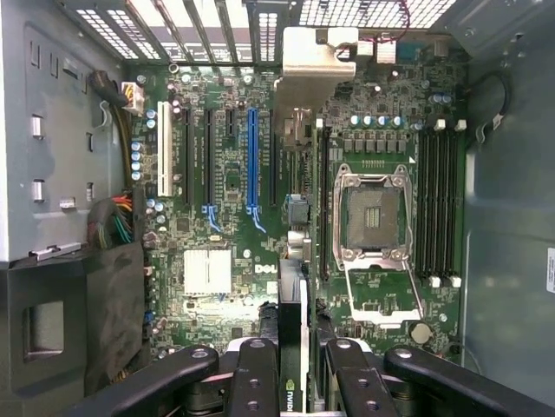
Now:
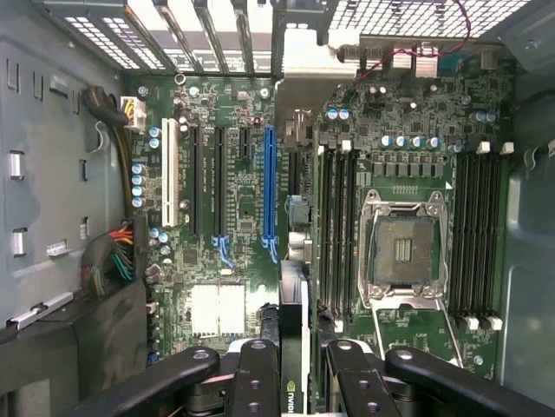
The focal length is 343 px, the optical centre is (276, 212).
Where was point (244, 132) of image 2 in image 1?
[230, 113]
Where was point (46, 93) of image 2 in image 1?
[60, 72]
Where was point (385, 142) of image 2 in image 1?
[354, 121]
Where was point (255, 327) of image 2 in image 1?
[241, 288]
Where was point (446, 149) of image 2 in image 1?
[408, 128]
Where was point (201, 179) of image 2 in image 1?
[192, 155]
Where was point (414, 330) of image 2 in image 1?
[384, 290]
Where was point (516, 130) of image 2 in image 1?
[470, 111]
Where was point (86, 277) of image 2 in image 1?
[91, 232]
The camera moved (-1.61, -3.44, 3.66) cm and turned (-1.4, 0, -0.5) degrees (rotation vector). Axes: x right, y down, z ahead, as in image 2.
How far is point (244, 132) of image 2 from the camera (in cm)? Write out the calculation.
Match in image 1: (230, 113)
Lens distortion: small
With the camera's turn undone = (230, 113) rotated by (1.4, 0, 0.5) degrees = (231, 103)
Disparity in y = 103 - 132 = -29 px
Pixels from centre = 103 - 212 = -109 px
Depth = (focal length * move down - pixels from centre * move ahead) / disparity = (343 * (-3.44) - (-109) * 3.66) / (-29) = (-1179.92 - (-398.94)) / (-29) = -780.98 / (-29) = 26.9 cm
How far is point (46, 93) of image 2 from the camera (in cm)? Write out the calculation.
Match in image 1: (60, 72)
Lens distortion: small
With the camera's turn undone = (60, 72) rotated by (1.4, 0, 0.5) degrees = (59, 60)
Disparity in y = 60 - 93 = -33 px
Pixels from centre = 60 - 212 = -152 px
Depth = (focal length * move down - pixels from centre * move ahead) / disparity = (343 * (-3.44) - (-152) * 3.66) / (-33) = (-1179.92 - (-556.32)) / (-33) = -623.6 / (-33) = 18.9 cm
